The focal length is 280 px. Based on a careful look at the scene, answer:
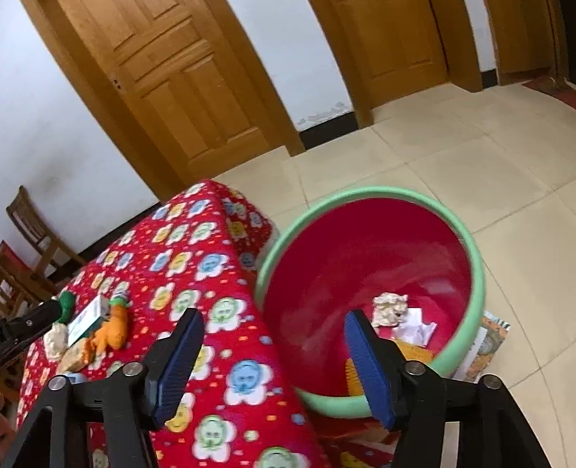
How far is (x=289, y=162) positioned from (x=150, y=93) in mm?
977

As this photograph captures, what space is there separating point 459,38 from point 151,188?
2251 mm

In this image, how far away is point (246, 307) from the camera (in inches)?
9.41

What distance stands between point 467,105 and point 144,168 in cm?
203.2

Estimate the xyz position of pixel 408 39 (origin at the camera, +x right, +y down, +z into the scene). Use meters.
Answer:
(0.800, -1.271, 1.360)

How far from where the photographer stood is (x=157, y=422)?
0.185 feet

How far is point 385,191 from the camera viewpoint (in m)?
0.299

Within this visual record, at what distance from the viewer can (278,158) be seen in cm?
165.2

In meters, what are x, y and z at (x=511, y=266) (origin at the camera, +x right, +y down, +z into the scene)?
(0.690, 0.092, 0.647)

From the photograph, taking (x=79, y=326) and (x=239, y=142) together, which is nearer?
(x=79, y=326)

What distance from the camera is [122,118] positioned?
4.513 ft

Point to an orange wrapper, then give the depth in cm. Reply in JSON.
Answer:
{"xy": [411, 350], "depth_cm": 36.9}

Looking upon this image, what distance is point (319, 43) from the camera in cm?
118.3

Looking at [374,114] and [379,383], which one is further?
[374,114]

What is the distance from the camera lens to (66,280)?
1.927 meters

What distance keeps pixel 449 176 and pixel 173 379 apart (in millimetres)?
1207

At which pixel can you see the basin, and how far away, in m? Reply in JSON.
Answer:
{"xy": [479, 289], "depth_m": 0.177}

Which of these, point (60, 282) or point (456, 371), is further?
point (60, 282)

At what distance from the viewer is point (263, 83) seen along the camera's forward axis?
129.8cm
